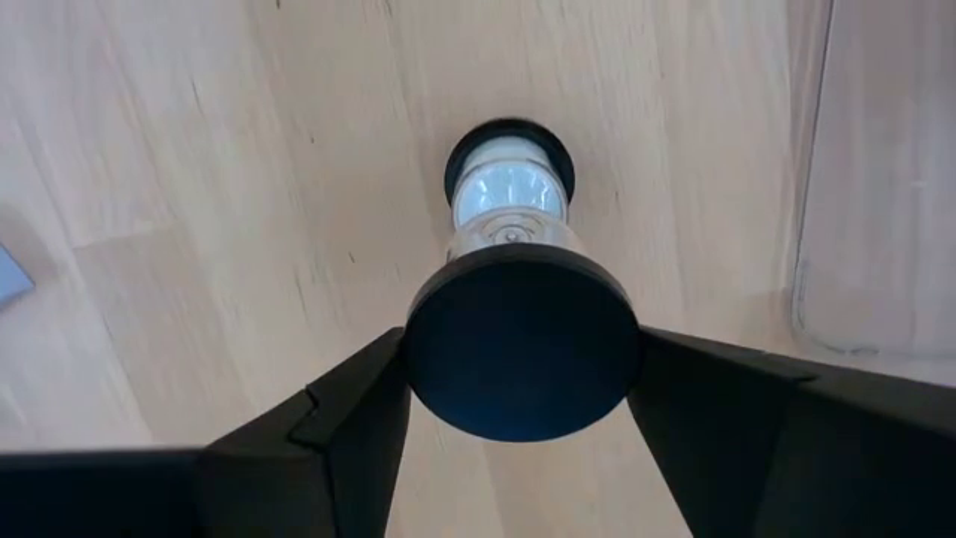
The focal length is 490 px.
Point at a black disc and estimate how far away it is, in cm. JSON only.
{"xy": [523, 338], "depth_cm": 8.9}
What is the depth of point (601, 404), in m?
0.094
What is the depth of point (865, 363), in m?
0.206
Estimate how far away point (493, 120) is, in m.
0.180
